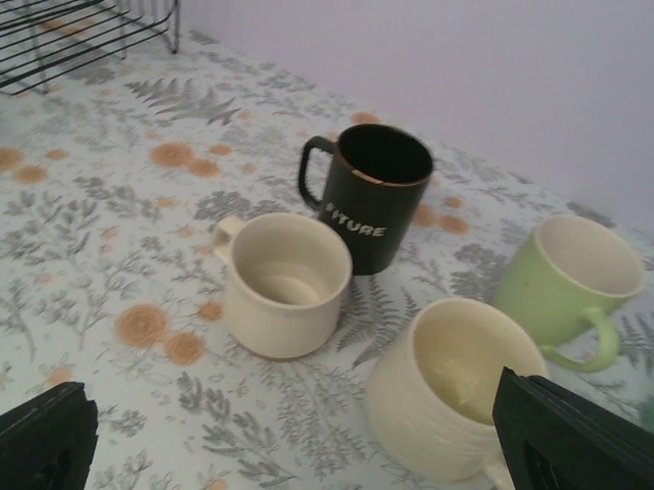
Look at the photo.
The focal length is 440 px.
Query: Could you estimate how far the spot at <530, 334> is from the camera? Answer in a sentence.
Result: The z-distance from the camera to the spot at <530, 334> is 37.0 centimetres.
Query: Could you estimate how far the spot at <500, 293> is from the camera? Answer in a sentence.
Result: The z-distance from the camera to the spot at <500, 293> is 38.9 centimetres.
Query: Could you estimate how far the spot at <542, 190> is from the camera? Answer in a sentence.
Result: The z-distance from the camera to the spot at <542, 190> is 56.8 centimetres.
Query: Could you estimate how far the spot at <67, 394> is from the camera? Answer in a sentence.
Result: The z-distance from the camera to the spot at <67, 394> is 8.3 centimetres.
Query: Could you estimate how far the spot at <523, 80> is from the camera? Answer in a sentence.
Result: The z-distance from the camera to the spot at <523, 80> is 51.3 centimetres.
